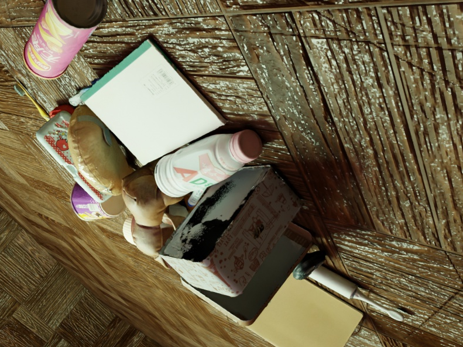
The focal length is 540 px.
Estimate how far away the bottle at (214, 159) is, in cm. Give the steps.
Edges: (156, 185), (260, 139)
Real span ≈ 16.1 cm
Span in the image = sqrt((260 - 156)^2 + (185 - 139)^2) = 114 px
Depth = focal length * real span / span in the image = 540 * 16.1 / 114 = 76.3 cm
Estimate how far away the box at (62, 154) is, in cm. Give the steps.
Edges: (57, 111), (102, 202)
Real span ≈ 20.3 cm
Span in the image = sqrt((102 - 57)^2 + (202 - 111)^2) = 102 px
Depth = focal length * real span / span in the image = 540 * 20.3 / 102 = 107.5 cm
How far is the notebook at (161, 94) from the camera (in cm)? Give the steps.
Edges: (113, 67), (184, 145)
Real span ≈ 15.1 cm
Span in the image = sqrt((184 - 113)^2 + (145 - 67)^2) = 105 px
Depth = focal length * real span / span in the image = 540 * 15.1 / 105 = 77.7 cm
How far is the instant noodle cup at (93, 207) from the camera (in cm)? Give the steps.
Edges: (70, 194), (124, 210)
Real span ≈ 12.9 cm
Span in the image = sqrt((124 - 70)^2 + (210 - 194)^2) = 56 px
Depth = focal length * real span / span in the image = 540 * 12.9 / 56 = 124.4 cm
